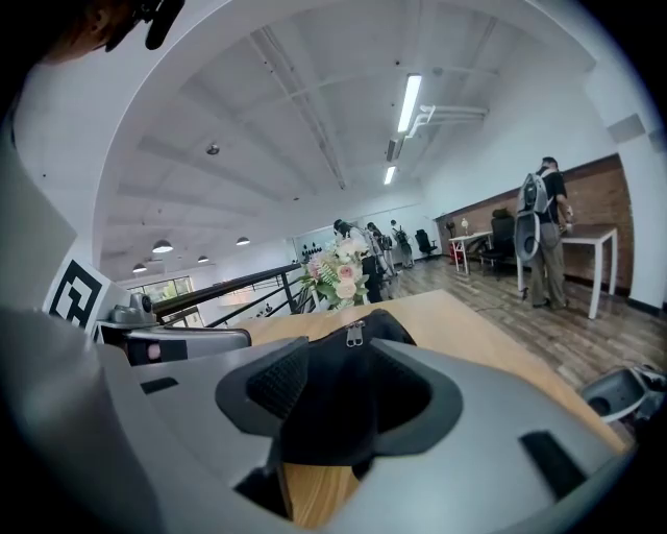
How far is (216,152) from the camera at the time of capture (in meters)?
1.640

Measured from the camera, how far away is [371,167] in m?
4.461

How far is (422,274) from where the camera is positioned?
3594 millimetres

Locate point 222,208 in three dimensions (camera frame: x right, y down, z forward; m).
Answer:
(-3.743, -1.777, 4.405)

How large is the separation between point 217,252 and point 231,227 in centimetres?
115.9

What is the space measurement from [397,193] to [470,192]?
2.865m

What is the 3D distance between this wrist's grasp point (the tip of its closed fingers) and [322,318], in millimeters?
628

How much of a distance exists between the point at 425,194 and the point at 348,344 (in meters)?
6.047

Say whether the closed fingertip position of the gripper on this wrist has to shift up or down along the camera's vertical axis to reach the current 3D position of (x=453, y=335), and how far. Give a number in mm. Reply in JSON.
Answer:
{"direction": "down", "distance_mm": 143}

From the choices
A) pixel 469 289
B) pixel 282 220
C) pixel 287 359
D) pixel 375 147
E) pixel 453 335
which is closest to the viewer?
pixel 287 359

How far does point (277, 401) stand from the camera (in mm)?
67

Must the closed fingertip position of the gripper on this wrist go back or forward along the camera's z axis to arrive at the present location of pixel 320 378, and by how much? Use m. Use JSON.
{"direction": "forward", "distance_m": 0.052}

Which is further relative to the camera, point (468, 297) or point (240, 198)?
point (240, 198)

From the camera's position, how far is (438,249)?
5008 mm

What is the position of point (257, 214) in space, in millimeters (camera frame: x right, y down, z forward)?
(-3070, -1877, 5722)

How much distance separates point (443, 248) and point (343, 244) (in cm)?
572.2

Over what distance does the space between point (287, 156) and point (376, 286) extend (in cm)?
354.3

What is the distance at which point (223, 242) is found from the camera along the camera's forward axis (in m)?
5.424

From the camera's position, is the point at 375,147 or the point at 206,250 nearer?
the point at 375,147

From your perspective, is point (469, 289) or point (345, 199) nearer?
point (469, 289)

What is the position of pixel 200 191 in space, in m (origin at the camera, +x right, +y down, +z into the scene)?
(-3.613, -1.885, 3.231)

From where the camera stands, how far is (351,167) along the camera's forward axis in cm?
436.3

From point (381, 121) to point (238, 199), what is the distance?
14.997ft

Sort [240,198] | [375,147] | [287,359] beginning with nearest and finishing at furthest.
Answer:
1. [287,359]
2. [375,147]
3. [240,198]

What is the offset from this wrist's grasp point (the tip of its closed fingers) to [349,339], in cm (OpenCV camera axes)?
(2.4, 3.8, 6.5)

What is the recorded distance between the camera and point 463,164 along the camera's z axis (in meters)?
2.503

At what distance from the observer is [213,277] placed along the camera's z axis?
5088 millimetres
